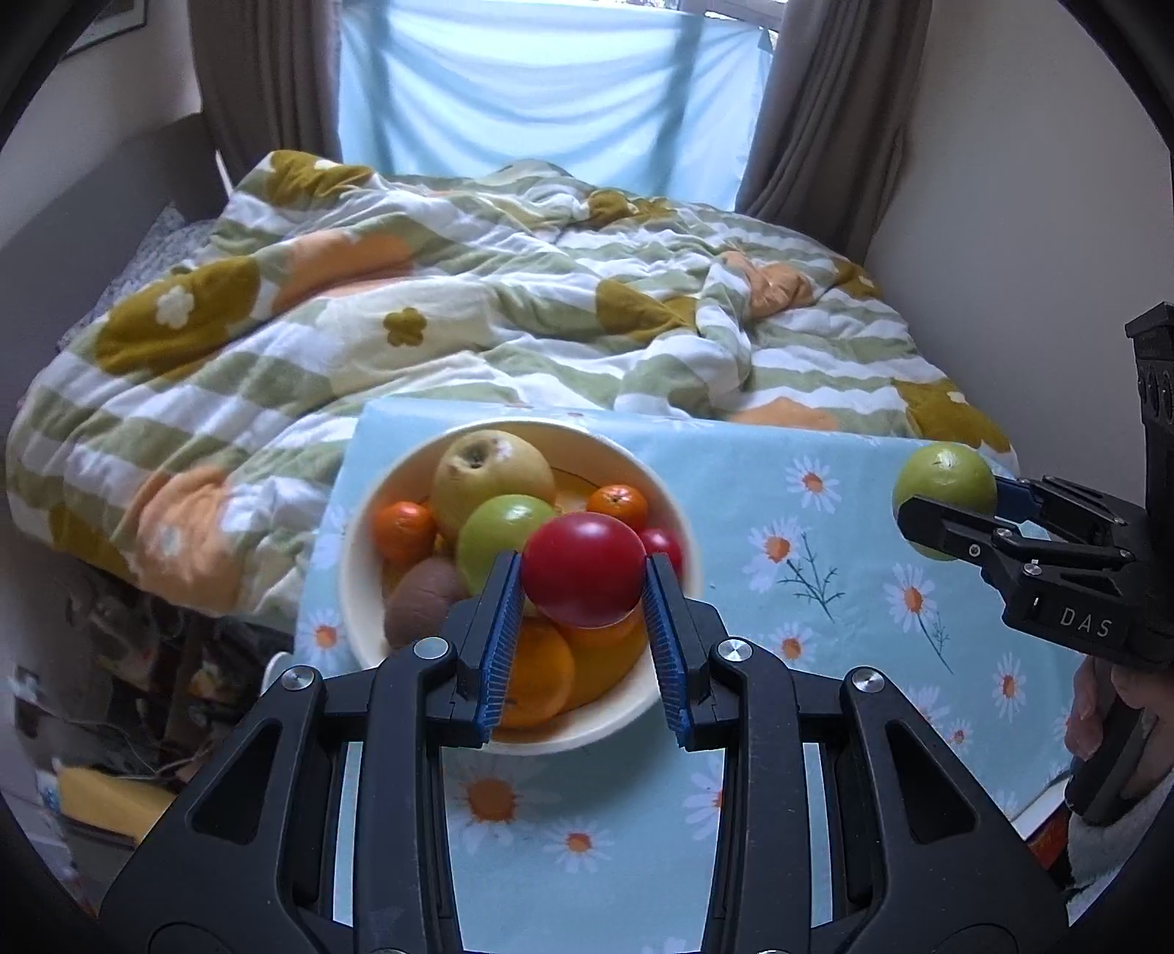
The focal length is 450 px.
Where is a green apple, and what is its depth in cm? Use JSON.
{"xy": [499, 531], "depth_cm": 17.9}
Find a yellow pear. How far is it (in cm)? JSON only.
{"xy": [489, 473], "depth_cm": 22.4}
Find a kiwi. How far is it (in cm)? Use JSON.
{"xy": [422, 609], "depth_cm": 20.0}
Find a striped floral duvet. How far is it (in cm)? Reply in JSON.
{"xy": [478, 309], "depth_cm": 65.0}
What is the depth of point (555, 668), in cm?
18.3
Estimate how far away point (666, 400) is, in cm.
51.7
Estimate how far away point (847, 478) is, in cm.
33.8
